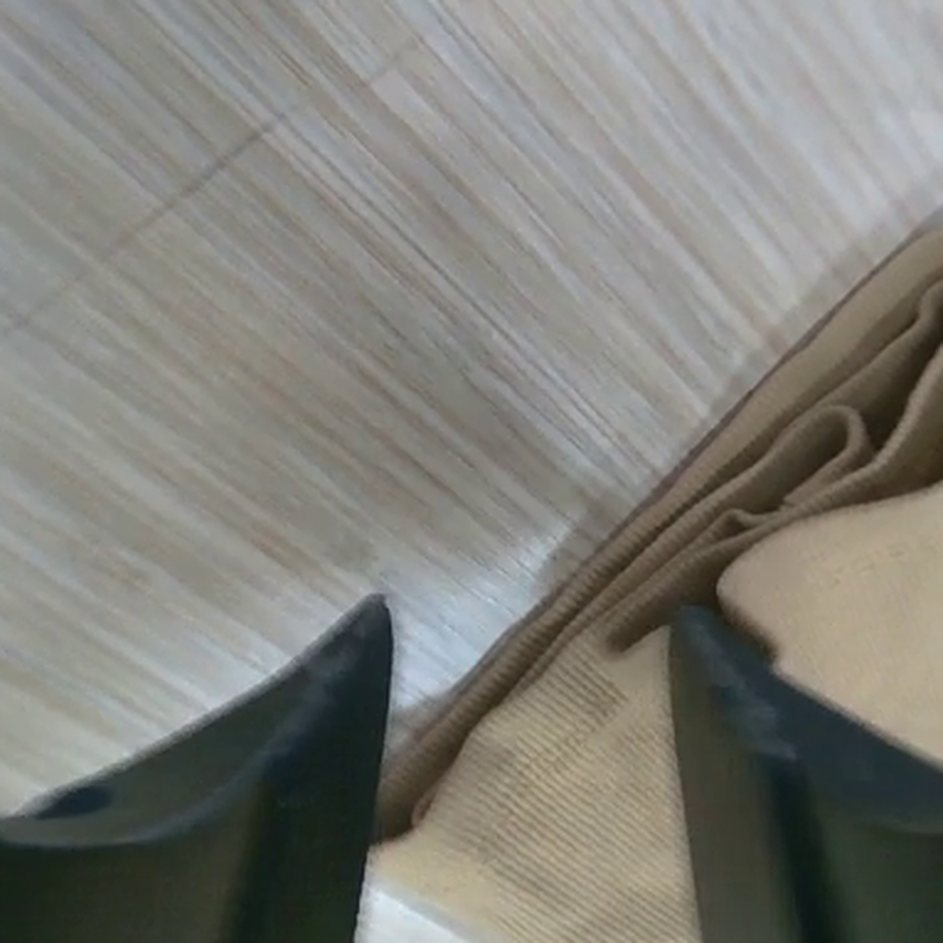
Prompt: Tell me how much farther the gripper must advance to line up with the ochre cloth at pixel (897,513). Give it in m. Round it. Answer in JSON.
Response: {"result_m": 0.03}

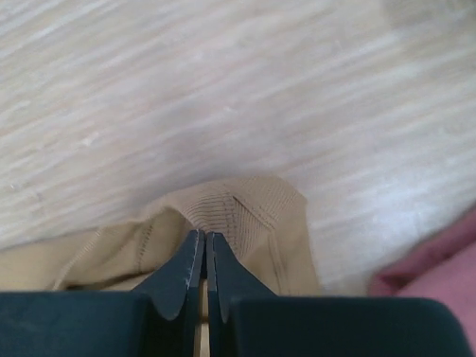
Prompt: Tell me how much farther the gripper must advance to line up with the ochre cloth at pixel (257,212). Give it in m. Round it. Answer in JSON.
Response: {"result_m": 0.04}

